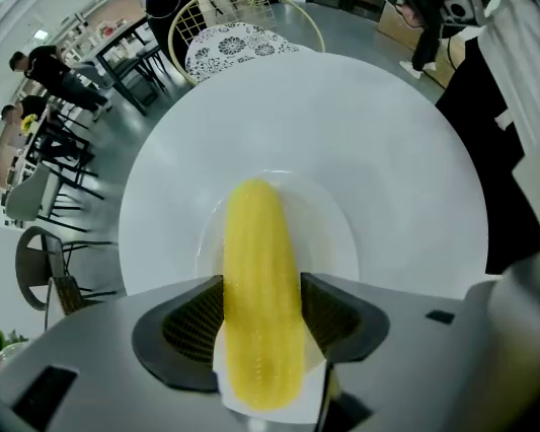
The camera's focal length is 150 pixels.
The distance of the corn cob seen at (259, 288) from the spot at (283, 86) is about 0.219 m.
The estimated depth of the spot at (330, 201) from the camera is 0.119 m.
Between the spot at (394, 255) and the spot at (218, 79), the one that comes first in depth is the spot at (394, 255).
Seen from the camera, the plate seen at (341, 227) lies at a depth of 0.114 m.
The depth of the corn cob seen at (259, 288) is 0.102 m.
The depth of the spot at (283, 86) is 0.154 m.
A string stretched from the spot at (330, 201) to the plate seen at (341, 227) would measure 0.022 m.
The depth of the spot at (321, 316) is 0.087 m.
